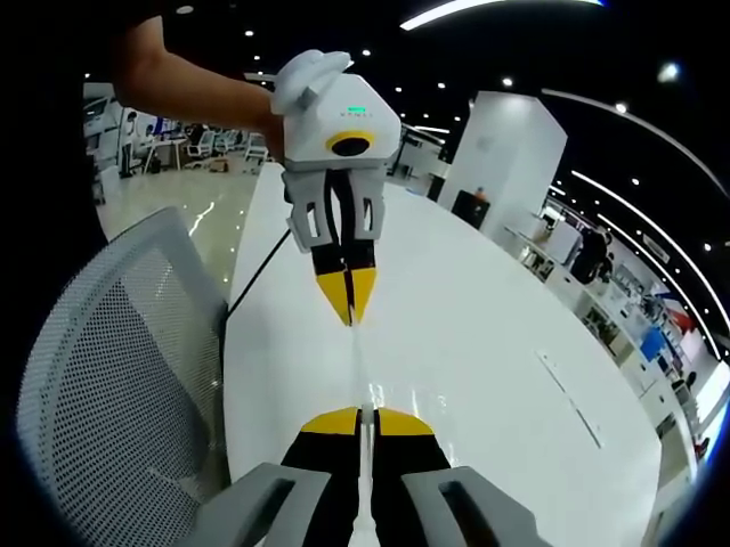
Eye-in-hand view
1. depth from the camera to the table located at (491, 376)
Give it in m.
0.34
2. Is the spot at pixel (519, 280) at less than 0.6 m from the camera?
No
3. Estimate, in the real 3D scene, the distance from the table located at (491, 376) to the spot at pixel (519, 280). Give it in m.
0.65
